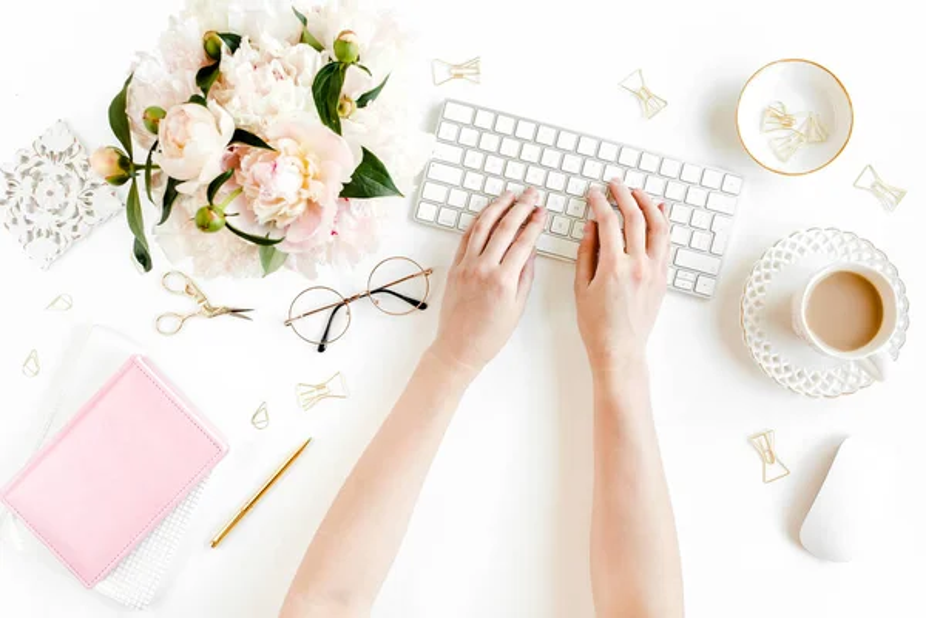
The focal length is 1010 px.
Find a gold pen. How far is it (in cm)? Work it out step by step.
Location: (258, 496)
Edges: (212, 546), (310, 439)
Span in the image = sqrt((310 - 212)^2 + (546 - 439)^2) = 145 px
True span ≈ 13.5 cm
Depth = focal length * true span / span in the image = 1010 * 13.5 / 145 = 94.0 cm
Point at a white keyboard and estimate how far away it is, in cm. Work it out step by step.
Location: (565, 184)
Edges: (435, 153), (732, 224)
Span in the image = sqrt((732 - 435)^2 + (224 - 153)^2) = 305 px
True span ≈ 27.6 cm
Depth = focal length * true span / span in the image = 1010 * 27.6 / 305 = 91.4 cm
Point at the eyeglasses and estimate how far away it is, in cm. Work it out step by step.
Location: (381, 291)
Edges: (289, 326), (432, 274)
Span in the image = sqrt((432 - 289)^2 + (326 - 274)^2) = 152 px
True span ≈ 14.3 cm
Depth = focal length * true span / span in the image = 1010 * 14.3 / 152 = 95.0 cm
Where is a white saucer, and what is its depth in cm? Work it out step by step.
Location: (778, 320)
Edges: (795, 391), (820, 229)
Span in the image = sqrt((820 - 795)^2 + (391 - 229)^2) = 164 px
True span ≈ 14.7 cm
Depth = focal length * true span / span in the image = 1010 * 14.7 / 164 = 90.5 cm
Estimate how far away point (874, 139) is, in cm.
92.2
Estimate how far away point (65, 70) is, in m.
0.951
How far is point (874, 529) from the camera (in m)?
0.918
